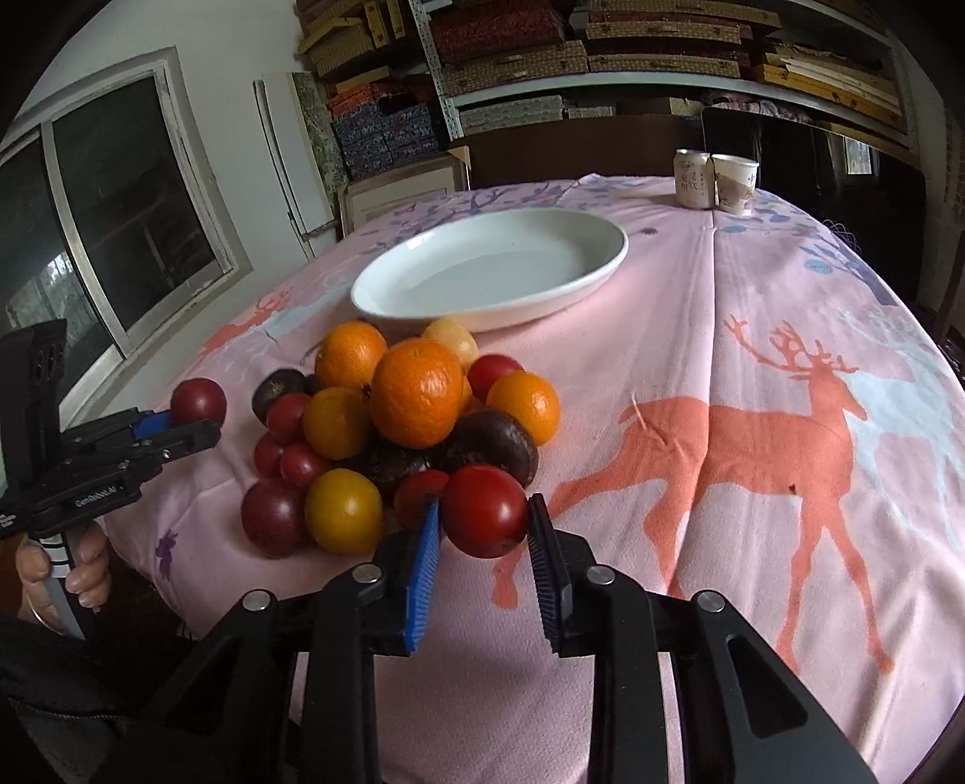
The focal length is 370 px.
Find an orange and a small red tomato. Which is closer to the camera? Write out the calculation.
Orange: pixel (520, 393), depth ~ 17.3 cm
Small red tomato: pixel (484, 510), depth ~ 10.9 cm
Depths: 10.9 < 17.3
Answer: small red tomato
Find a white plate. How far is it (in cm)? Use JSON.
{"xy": [494, 271], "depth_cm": 34.9}
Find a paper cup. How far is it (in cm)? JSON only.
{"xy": [735, 172], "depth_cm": 34.8}
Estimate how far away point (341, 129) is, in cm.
129.4
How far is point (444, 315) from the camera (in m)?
0.231
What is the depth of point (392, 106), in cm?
123.4
